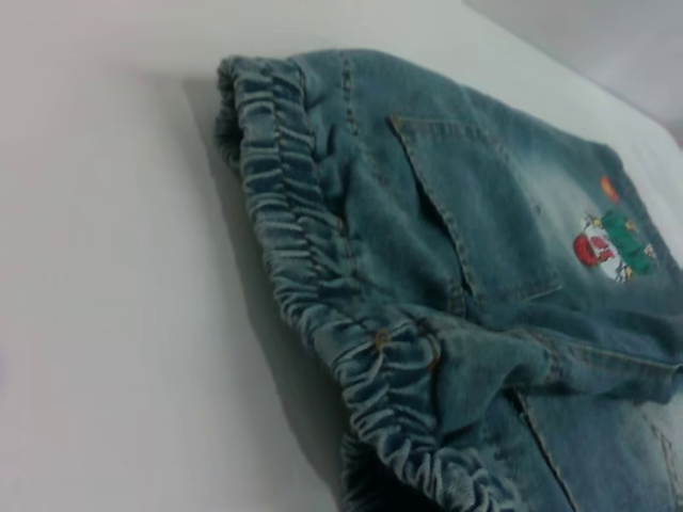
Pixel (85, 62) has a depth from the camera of 279 millimetres.
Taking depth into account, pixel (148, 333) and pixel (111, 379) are 23 millimetres apart.
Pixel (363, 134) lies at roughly 370 millimetres from the camera.
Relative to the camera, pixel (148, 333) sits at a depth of 240 millimetres.
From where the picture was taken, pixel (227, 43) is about 349 millimetres away.
